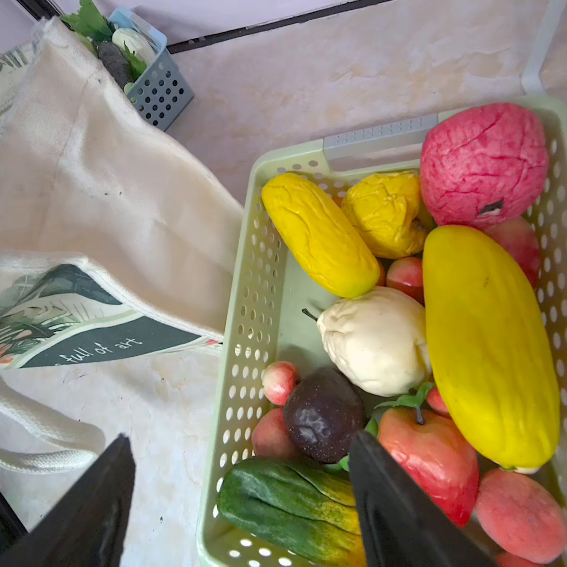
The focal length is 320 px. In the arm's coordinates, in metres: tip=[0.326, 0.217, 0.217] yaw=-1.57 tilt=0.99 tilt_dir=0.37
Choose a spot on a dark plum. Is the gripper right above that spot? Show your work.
Dark plum: pixel (323, 415)
Where the gripper would land: (343, 435)
Offset right in the picture: about -0.011 m
Offset up in the picture: about 0.012 m
Picture right, in the arm's axes = (cos(yaw), sin(yaw)) = (cos(-1.57), sin(-1.57)) = (0.001, -1.000)
Picture up, in the arm's axes = (-sin(yaw), cos(yaw)) = (1.000, 0.001)
Move = offset right * picture right + offset up * picture up = -0.011 * (0.001, -1.000) + 0.012 * (1.000, 0.001) = (0.012, 0.011) m
Goal = tip + move = (0.326, 0.217) + (0.012, 0.011) = (0.338, 0.228) m
Length of the move = sqrt(0.012^2 + 0.011^2) = 0.016 m
Lined up (within 0.02 m)? 0.016 < 0.02, so yes
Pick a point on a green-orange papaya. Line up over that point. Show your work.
Green-orange papaya: pixel (286, 505)
Where the gripper would land: (343, 435)
Offset right in the picture: about -0.041 m
Offset up in the picture: about -0.038 m
Picture right, in the arm's axes = (cos(yaw), sin(yaw)) = (cos(-1.57), sin(-1.57)) = (0.001, -1.000)
Picture up, in the arm's axes = (-sin(yaw), cos(yaw)) = (1.000, 0.001)
Move = offset right * picture right + offset up * picture up = -0.041 * (0.001, -1.000) + (-0.038) * (1.000, 0.001) = (-0.038, 0.041) m
Goal = tip + move = (0.326, 0.217) + (-0.038, 0.041) = (0.288, 0.258) m
Length of the move = sqrt((-0.038)^2 + 0.041^2) = 0.056 m
Lined up before the move (within 0.02 m)? 0.056 >= 0.02, so no
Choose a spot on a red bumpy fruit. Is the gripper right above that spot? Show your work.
Red bumpy fruit: pixel (482, 164)
Where the gripper would land: (343, 435)
Offset right in the picture: about 0.104 m
Offset up in the picture: about 0.127 m
Picture right, in the arm's axes = (cos(yaw), sin(yaw)) = (cos(-1.57), sin(-1.57)) = (0.001, -1.000)
Picture up, in the arm's axes = (-sin(yaw), cos(yaw)) = (1.000, 0.001)
Move = offset right * picture right + offset up * picture up = 0.104 * (0.001, -1.000) + 0.127 * (1.000, 0.001) = (0.127, -0.104) m
Goal = tip + move = (0.326, 0.217) + (0.127, -0.104) = (0.453, 0.113) m
Length of the move = sqrt(0.127^2 + (-0.104)^2) = 0.164 m
Lined up (within 0.02 m)? 0.164 >= 0.02, so no
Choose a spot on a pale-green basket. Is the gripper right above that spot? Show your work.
Pale-green basket: pixel (237, 304)
Where the gripper would land: (343, 435)
Offset right in the picture: about -0.066 m
Offset up in the picture: about 0.089 m
Picture right, in the arm's axes = (cos(yaw), sin(yaw)) = (cos(-1.57), sin(-1.57)) = (0.001, -1.000)
Picture up, in the arm's axes = (-sin(yaw), cos(yaw)) = (1.000, 0.001)
Move = offset right * picture right + offset up * picture up = -0.066 * (0.001, -1.000) + 0.089 * (1.000, 0.001) = (0.089, 0.066) m
Goal = tip + move = (0.326, 0.217) + (0.089, 0.066) = (0.415, 0.283) m
Length of the move = sqrt(0.089^2 + 0.066^2) = 0.111 m
Lined up (within 0.02 m)? 0.111 >= 0.02, so no
